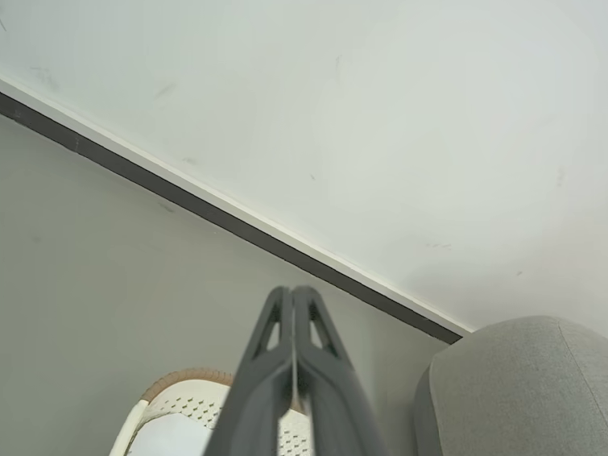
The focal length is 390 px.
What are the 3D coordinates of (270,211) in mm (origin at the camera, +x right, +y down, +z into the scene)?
(-67, -31, 779)

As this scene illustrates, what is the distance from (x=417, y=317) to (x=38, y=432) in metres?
0.785

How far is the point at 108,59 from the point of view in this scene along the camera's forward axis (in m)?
0.620

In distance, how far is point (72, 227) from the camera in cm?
60.3

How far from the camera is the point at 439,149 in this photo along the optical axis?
687 millimetres

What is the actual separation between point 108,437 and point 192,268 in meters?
0.312

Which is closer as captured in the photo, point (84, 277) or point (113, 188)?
point (84, 277)

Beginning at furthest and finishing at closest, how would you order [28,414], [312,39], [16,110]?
[16,110]
[312,39]
[28,414]

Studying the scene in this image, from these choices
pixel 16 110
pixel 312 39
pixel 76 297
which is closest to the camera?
pixel 76 297

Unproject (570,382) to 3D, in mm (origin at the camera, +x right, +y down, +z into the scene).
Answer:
(349, 202, 504)

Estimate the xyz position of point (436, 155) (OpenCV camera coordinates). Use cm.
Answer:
(22.3, -12.2, 69.2)

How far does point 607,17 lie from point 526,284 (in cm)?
51.4

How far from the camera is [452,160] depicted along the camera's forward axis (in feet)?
2.283

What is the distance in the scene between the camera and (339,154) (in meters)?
0.700

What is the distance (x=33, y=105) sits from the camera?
654 millimetres

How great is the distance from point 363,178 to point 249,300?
304 millimetres

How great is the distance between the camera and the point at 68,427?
0.417m

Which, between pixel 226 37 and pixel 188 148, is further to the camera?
pixel 188 148

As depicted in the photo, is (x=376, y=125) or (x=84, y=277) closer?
(x=84, y=277)

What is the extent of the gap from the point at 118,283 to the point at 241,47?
0.402 metres

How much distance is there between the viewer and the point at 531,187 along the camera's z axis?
0.719 m

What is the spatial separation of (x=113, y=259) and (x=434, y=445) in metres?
0.591

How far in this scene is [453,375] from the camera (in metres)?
0.633
